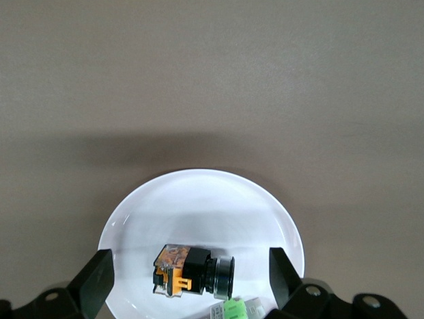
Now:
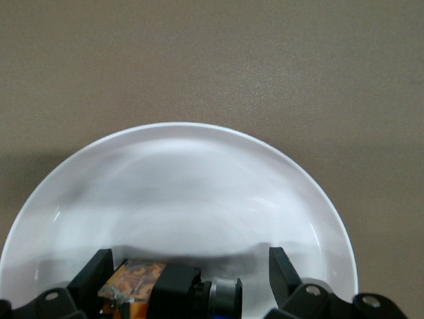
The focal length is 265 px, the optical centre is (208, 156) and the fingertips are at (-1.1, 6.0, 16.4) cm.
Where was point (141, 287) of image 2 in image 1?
[178, 260]
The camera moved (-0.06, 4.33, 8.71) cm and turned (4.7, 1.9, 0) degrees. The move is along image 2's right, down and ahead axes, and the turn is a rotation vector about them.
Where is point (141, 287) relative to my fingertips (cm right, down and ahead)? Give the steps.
Same point in image 1: (178, 260)
Lens distortion: small
Without the rotation = (178, 260) rotated by (-4.7, -1.9, 0) degrees = (168, 287)
Shift in x = 168 − 141 = 27 px
Pixels from centre = 168 − 208 = -40 px
Depth = (focal length × move right − pixels from centre × move ahead) / shift = (265 × (-0.06) − (-40) × 8.71) / 27 = (-15.9 − (-348.4)) / 27 = 332.5 / 27 = 12.3 cm
Right of the camera = (x − centre x) × depth / focal length = (141 − 208) × 12.3 / 265 = -3.1 cm
Down from the camera = (y − centre y) × depth / focal length = (287 − 156) × 12.3 / 265 = 6.1 cm
From the fingertips = (right, down, depth) − fingertips = (-3.1, 6.1, 12.3) − (-1.1, 6.0, 16.4) = (-2.0, 0.1, -4.1) cm
Between the fingers? maybe
